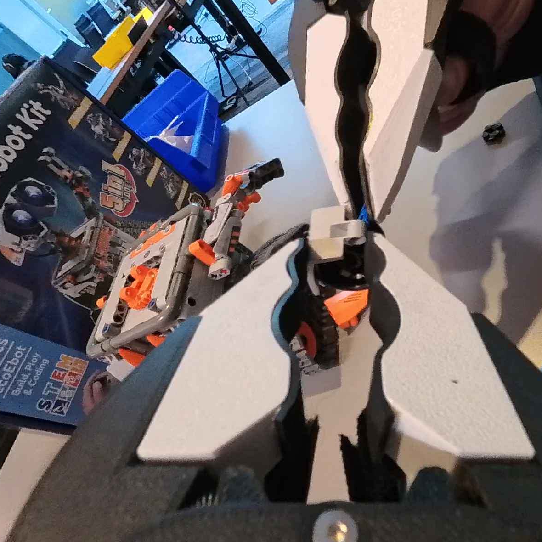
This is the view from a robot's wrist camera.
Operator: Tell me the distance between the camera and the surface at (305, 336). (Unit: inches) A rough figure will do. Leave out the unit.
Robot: 10
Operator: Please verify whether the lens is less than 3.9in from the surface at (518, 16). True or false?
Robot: False
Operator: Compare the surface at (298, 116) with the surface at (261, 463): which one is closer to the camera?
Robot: surface at (261, 463)
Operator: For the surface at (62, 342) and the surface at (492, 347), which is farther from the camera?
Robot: surface at (62, 342)
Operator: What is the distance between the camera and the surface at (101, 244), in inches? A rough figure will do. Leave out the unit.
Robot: 16
